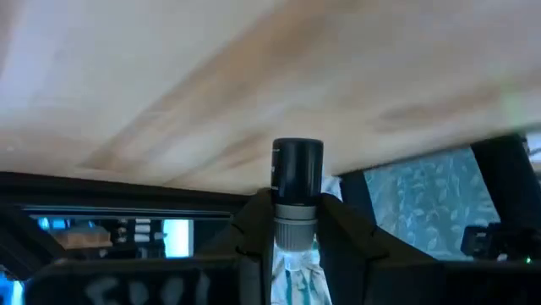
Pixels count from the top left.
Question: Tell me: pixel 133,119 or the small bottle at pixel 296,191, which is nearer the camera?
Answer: the small bottle at pixel 296,191

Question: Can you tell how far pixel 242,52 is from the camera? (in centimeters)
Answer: ~8.7 cm

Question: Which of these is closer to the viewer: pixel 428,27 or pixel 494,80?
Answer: pixel 428,27

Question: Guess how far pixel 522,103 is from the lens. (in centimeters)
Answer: ~14.1 cm

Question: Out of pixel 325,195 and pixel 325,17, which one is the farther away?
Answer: pixel 325,195

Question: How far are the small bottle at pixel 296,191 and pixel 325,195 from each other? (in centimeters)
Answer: ~1.3 cm

